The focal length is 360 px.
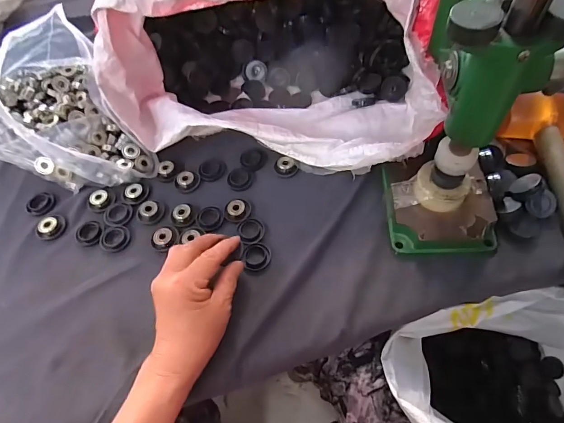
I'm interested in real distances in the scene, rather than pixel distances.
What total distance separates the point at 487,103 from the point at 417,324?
318 mm

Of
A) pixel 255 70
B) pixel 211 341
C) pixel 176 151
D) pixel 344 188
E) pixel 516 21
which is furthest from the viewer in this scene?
pixel 255 70

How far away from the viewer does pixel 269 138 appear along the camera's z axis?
1.466ft

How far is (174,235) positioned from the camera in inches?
17.19

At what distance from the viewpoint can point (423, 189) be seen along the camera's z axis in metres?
0.381

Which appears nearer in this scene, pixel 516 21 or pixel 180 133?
pixel 516 21

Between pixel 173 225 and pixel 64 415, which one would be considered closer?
pixel 64 415

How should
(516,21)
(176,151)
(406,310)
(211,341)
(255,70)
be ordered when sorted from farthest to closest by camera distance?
(255,70), (176,151), (406,310), (211,341), (516,21)

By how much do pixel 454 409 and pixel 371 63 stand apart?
1.852 feet

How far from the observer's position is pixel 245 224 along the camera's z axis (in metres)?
0.438

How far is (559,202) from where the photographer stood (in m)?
0.386

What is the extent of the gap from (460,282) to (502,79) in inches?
8.85

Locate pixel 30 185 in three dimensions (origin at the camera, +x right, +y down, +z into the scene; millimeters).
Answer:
(-334, -35, 504)

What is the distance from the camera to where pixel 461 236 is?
14.66 inches

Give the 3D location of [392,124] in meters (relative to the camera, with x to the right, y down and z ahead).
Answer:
(0.151, -0.119, 0.477)

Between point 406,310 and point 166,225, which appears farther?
point 166,225

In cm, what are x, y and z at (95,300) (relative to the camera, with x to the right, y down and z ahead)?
(-20.4, 9.8, 41.1)

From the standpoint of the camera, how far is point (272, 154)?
0.492 metres

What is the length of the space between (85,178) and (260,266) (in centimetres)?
26.2

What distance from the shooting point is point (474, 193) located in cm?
39.0

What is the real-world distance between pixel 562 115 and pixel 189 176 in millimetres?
502

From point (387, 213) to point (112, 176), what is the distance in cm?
35.0

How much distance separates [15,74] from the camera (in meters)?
0.516
